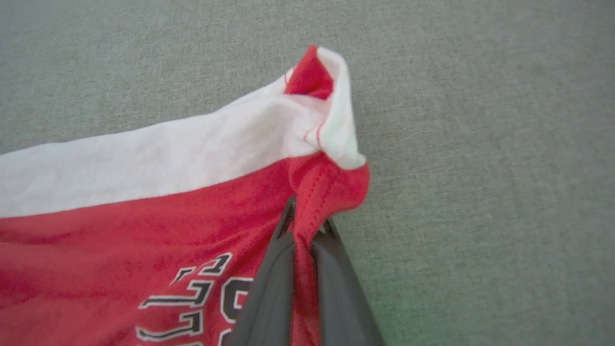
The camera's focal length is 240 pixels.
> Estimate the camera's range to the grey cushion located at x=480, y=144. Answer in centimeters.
11 centimeters
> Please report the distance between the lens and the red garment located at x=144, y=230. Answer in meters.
0.10 meters
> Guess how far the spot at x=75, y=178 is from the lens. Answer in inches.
5 inches
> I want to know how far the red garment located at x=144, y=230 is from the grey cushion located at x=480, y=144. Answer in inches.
6 inches
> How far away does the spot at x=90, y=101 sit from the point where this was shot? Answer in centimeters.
14 centimeters
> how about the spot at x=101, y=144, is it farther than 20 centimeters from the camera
No
